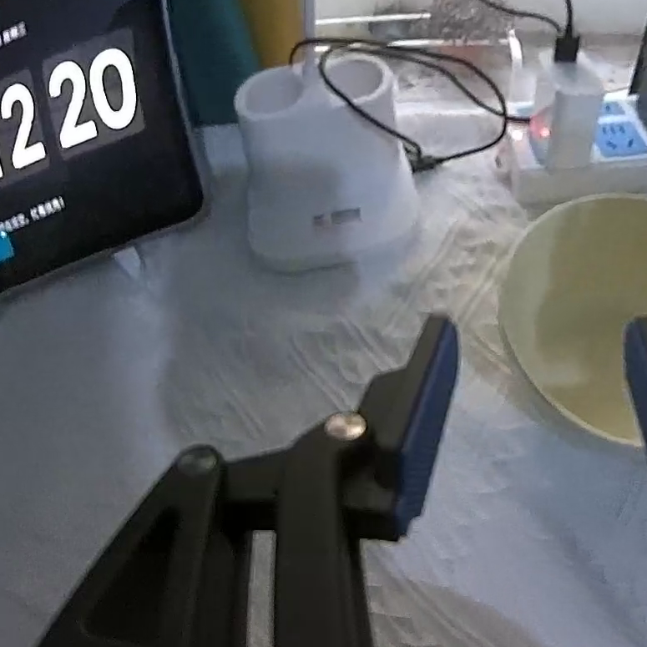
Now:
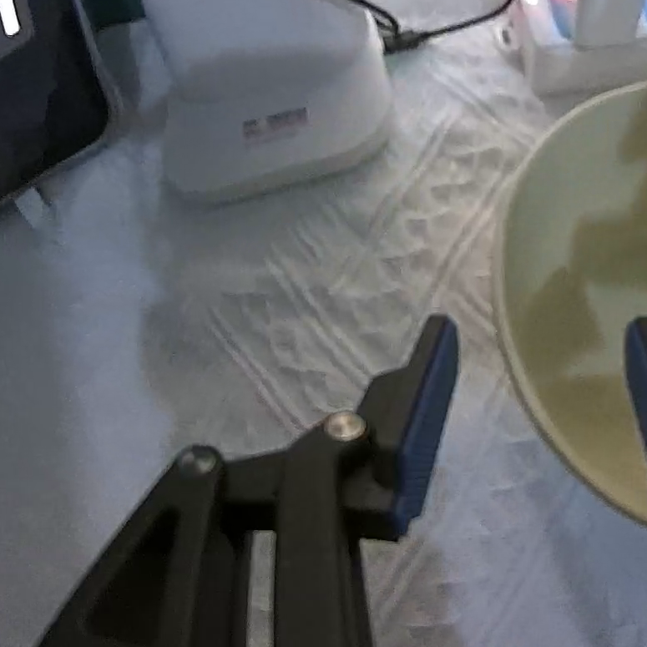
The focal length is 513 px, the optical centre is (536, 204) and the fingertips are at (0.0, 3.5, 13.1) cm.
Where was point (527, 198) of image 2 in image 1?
[516, 273]
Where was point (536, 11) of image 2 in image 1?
[520, 144]
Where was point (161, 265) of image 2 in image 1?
[247, 313]
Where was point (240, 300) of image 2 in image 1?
[315, 337]
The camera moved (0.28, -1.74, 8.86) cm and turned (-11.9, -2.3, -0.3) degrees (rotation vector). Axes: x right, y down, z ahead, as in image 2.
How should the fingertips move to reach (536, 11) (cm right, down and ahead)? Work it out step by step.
Same point in image 1: (520, 144)
Lens distortion: too large to triangulate
Depth ≈ 21.0 cm
Right of the camera ≈ 0.0 cm
Down from the camera ≈ -8.3 cm
From the fingertips = (right, down, depth) − fingertips = (0.0, -8.3, 21.0) − (0.0, 3.5, 13.1) = (0.0, -11.8, 7.9) cm
Between the fingers? no
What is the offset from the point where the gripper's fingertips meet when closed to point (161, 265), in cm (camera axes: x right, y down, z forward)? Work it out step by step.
Same point in image 1: (247, 313)
Lens distortion: too large to triangulate
Depth ≈ 15.4 cm
Right of the camera ≈ -14.1 cm
Down from the camera ≈ 2.3 cm
From the fingertips = (right, down, depth) − fingertips = (-14.1, 2.3, 15.4) − (0.0, 3.5, 13.1) = (-14.1, -1.2, 2.3) cm
Between the fingers? no
